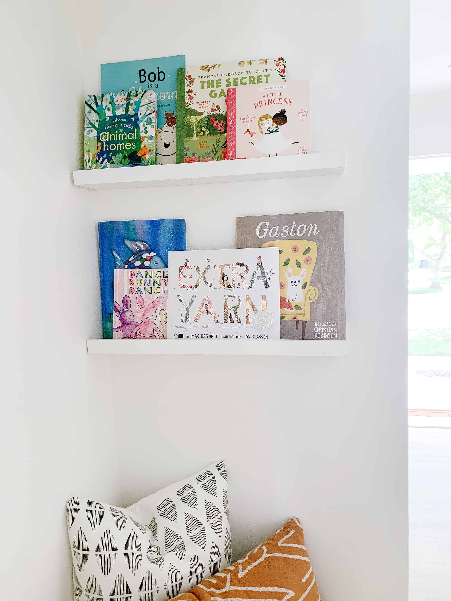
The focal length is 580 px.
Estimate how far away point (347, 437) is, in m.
1.35
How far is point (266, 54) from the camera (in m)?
1.33
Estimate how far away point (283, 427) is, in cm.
138.9
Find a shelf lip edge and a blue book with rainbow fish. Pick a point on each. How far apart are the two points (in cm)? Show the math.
Shelf lip edge: at (212, 172), depth ≈ 127.9 cm
Blue book with rainbow fish: at (135, 253), depth ≈ 139.1 cm
Difference across the image ≈ 25.6 cm
Depth difference = 139.1 - 127.9 = 11.2 cm
Total distance = √(difference across the image² + depth difference²) = √(25.6² + 11.2²) = 27.9 cm
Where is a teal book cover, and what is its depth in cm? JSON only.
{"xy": [156, 83], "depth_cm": 137.3}
